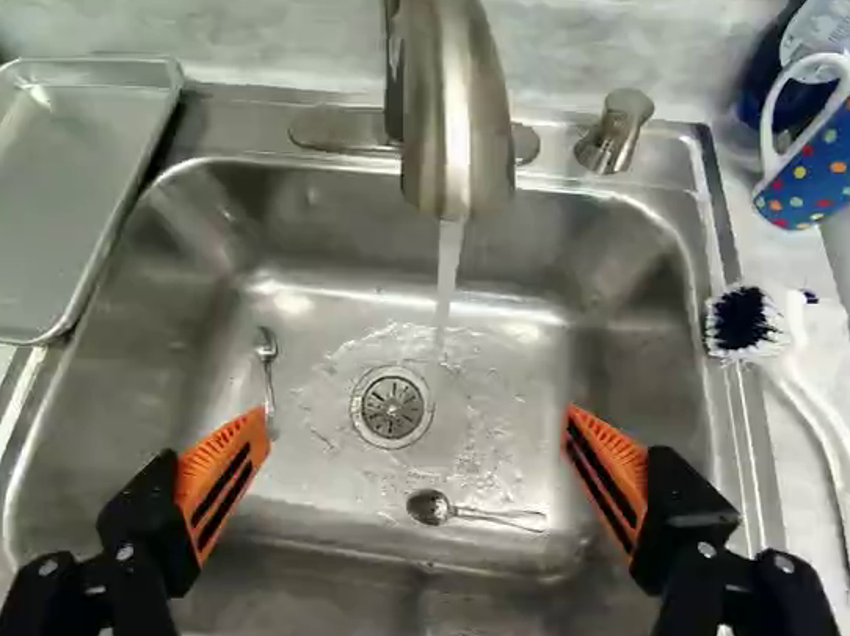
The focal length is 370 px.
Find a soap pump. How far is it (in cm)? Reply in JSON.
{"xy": [617, 132], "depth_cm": 33.9}
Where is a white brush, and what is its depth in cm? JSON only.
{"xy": [835, 458], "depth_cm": 27.0}
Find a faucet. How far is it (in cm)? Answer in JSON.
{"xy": [455, 94], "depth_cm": 14.8}
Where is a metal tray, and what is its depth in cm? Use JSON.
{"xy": [29, 199], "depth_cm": 37.3}
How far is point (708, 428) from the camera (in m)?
0.294
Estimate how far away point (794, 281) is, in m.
0.335
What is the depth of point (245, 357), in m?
0.529
